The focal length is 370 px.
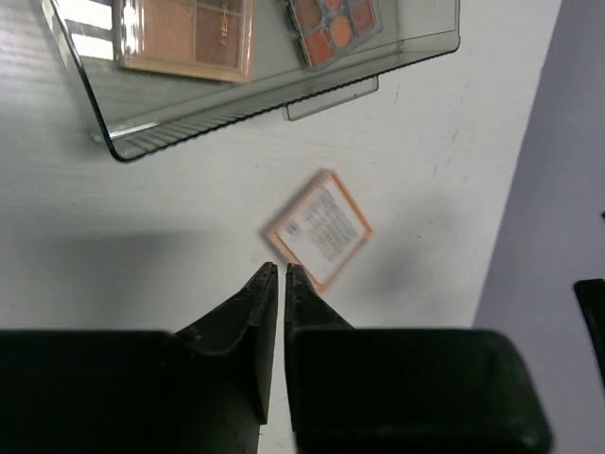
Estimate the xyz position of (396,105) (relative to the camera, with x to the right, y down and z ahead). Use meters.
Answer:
(0.085, -0.105, 0.311)

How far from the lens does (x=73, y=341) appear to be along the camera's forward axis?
0.034m

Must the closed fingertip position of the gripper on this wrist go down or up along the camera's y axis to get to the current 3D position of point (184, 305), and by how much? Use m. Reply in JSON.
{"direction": "down", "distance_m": 0.032}

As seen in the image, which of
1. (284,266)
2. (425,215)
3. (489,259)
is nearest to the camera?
(284,266)

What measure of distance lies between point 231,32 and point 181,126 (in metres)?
0.058

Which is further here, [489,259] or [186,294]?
[489,259]

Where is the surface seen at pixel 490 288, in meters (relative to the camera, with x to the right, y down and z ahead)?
(0.310, 0.093, 0.586)

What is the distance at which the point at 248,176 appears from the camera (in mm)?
245

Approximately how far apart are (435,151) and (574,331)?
0.354 metres

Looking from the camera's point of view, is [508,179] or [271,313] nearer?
[271,313]

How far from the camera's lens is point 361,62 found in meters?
0.275

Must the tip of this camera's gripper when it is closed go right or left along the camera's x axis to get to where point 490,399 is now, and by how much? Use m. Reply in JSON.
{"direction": "right", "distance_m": 0.021}

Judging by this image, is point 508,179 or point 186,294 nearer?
point 186,294

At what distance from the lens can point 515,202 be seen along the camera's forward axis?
547 millimetres

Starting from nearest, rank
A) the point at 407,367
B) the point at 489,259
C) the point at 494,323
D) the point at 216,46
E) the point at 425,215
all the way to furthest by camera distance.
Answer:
the point at 407,367 < the point at 216,46 < the point at 425,215 < the point at 489,259 < the point at 494,323

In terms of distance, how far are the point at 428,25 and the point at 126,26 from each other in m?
0.244

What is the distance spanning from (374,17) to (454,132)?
0.520 feet

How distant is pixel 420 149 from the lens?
348 mm

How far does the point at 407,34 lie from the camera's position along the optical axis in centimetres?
29.5

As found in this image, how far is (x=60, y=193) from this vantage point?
0.184m

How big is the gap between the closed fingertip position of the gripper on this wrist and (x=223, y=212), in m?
0.105

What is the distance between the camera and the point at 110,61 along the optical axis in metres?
0.180

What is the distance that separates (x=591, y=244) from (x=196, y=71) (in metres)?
0.532

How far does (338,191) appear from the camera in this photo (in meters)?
0.299

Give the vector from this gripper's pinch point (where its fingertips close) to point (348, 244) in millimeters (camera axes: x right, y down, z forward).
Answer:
(52, -5, 175)

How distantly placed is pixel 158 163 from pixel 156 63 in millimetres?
52

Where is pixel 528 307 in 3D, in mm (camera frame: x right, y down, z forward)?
(346, 114, 544)
